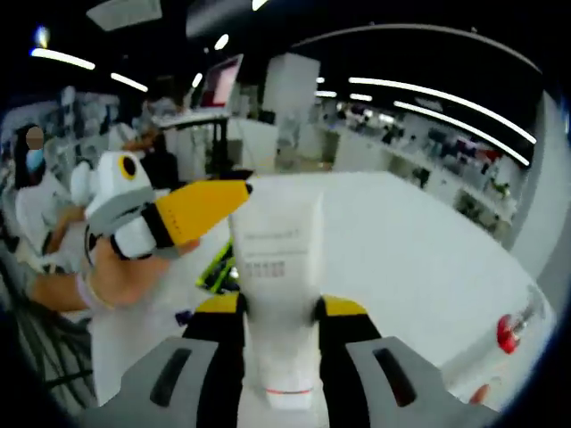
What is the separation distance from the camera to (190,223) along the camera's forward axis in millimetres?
84

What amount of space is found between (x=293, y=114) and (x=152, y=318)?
4434 mm

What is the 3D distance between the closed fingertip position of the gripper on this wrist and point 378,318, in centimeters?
16.5

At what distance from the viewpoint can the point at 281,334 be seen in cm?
9.6

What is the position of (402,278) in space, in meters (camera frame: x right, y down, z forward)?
(0.208, 0.114, 0.269)

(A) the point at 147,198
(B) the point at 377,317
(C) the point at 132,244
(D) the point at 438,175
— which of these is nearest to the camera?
(C) the point at 132,244

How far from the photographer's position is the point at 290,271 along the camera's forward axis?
0.298 feet

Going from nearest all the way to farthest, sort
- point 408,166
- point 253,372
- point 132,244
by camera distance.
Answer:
point 132,244 < point 253,372 < point 408,166

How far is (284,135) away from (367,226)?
3522mm

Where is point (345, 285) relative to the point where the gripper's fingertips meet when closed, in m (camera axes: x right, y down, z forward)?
(0.081, 0.052, 0.128)

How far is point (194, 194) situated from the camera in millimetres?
81

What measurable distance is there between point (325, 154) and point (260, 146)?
190.8 cm

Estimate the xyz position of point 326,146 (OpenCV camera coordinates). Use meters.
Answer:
(0.841, -1.289, 3.431)

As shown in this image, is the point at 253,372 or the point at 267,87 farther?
the point at 267,87

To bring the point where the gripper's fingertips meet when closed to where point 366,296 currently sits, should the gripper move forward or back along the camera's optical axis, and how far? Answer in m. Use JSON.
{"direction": "forward", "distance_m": 0.111}

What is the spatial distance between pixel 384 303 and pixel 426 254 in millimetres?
209

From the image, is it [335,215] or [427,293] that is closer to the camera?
[427,293]

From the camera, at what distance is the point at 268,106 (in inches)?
163.05

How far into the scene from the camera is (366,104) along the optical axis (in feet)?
13.246

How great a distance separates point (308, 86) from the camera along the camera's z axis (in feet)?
12.548

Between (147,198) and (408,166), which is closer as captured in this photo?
(147,198)

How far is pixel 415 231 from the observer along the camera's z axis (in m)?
0.409

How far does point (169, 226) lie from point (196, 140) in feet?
5.597

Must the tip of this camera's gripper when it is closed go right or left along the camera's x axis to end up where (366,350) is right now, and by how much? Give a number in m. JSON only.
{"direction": "right", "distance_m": 0.019}

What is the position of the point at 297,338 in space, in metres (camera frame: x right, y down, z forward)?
(0.009, 0.075, 0.096)

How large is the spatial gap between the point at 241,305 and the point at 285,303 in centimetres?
2.4

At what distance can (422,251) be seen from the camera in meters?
0.341
